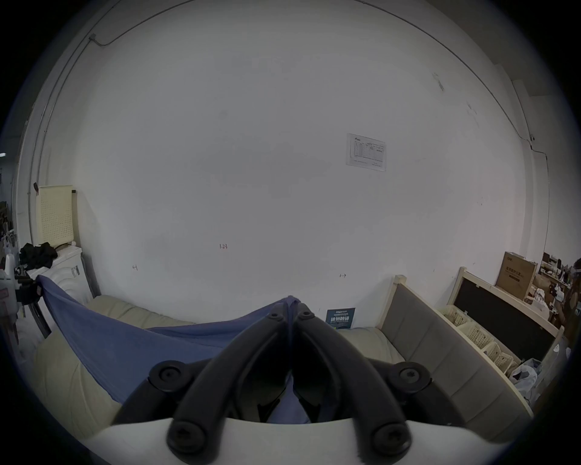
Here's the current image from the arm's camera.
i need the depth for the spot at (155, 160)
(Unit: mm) 674 millimetres.
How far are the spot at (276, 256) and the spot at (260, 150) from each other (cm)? 50.6 centimetres.
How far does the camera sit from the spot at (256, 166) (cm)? 73.1 centimetres.
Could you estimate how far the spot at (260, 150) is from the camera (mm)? 717 millimetres.
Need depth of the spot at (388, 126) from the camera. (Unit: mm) 717 millimetres.
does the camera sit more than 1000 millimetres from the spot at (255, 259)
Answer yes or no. No.
